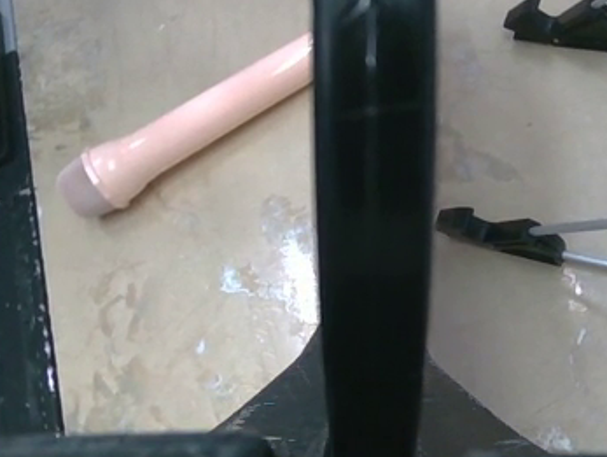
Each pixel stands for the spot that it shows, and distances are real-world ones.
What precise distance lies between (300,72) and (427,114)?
1.472ft

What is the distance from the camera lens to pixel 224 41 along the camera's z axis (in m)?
0.564

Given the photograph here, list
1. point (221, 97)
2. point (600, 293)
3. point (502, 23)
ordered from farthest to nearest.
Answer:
point (221, 97)
point (502, 23)
point (600, 293)

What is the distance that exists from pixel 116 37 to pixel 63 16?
79 mm

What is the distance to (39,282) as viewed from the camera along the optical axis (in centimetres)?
53.2

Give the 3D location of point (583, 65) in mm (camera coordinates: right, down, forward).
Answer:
(178, -104, 422)

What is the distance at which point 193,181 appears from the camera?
0.513 meters

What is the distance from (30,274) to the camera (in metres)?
0.538

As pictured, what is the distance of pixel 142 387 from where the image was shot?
0.456 metres

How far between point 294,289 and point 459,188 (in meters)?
0.122

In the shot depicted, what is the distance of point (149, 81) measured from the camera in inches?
22.79

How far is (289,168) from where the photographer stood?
482 millimetres

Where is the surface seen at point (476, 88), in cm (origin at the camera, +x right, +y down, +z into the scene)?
(11.5, -9.3, 44.8)

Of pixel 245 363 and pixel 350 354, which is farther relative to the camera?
pixel 245 363

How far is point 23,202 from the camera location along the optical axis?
0.575 metres

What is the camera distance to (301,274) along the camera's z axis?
44.3 centimetres

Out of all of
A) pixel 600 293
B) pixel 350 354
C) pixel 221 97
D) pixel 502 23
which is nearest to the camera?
pixel 350 354

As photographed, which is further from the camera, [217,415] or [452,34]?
[452,34]

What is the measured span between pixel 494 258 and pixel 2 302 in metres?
0.366

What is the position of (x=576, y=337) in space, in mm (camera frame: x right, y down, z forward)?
(147, 58, 355)

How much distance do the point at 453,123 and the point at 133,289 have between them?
0.812 ft

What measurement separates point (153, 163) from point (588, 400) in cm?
32.6

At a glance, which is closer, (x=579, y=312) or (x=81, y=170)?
(x=579, y=312)
